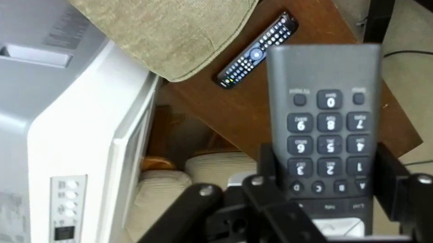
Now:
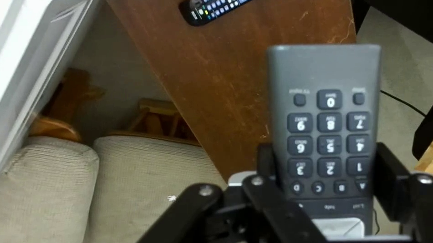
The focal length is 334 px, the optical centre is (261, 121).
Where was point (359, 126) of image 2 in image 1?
moved
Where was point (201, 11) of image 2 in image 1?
[227, 80]
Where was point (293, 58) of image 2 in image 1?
moved
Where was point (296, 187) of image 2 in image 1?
moved
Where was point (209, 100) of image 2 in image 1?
[255, 133]
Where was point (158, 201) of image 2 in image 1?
hidden
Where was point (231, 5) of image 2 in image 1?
[248, 69]
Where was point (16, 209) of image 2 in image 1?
[146, 224]
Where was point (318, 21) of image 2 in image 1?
hidden
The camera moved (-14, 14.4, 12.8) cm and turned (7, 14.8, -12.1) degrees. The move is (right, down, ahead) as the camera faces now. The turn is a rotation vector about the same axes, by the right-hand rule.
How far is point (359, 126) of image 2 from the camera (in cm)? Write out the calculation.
Same point in image 1: it moved, so can't triangulate
Estimated depth ~ 14.3 cm
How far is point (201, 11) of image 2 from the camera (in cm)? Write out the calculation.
Same point in image 1: (227, 80)
Lens distortion: small
Corrected for the turn = (227, 80) rotated by (-7, -14.8, 12.1) degrees = (142, 104)
Shift in y = 104 - 11 = 93 px
Pixels from centre = 104 - 121 = -17 px
Depth = (focal length * move down - pixels from centre * move ahead) / shift = (334 * 14.4 - (-17) * 12.8) / 93 = (4809.6 - (-217.6)) / 93 = 5027.2 / 93 = 54.1 cm
